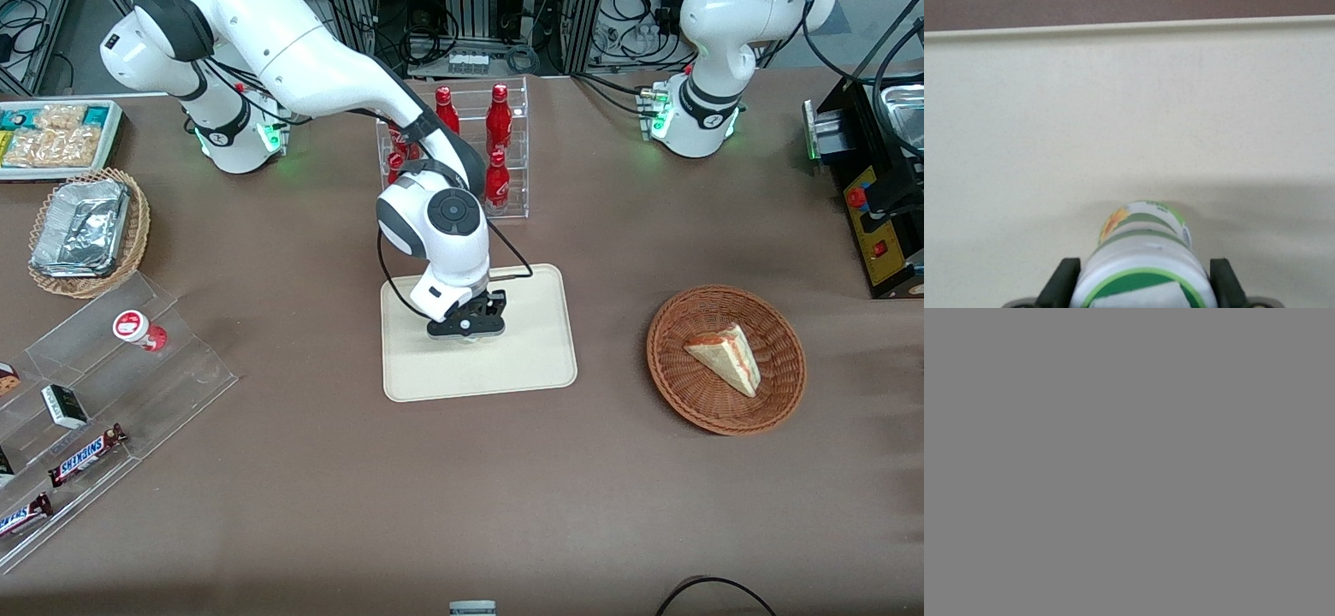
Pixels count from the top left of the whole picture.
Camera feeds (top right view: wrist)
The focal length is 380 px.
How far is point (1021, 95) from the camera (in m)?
0.24
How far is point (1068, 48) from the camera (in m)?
0.24
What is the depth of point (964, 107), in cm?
24.1
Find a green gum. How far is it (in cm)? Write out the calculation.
Location: (1142, 298)
Opposite edges: (1074, 289), (1211, 289)
Size in the image = 1211 - 1074 = 137 px
Physical size ≈ 4.5 cm
Distance = focal length * physical size / size in the image = 380 * 4.5 / 137 = 12.5 cm
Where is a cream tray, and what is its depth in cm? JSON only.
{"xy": [1295, 121], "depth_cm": 23.5}
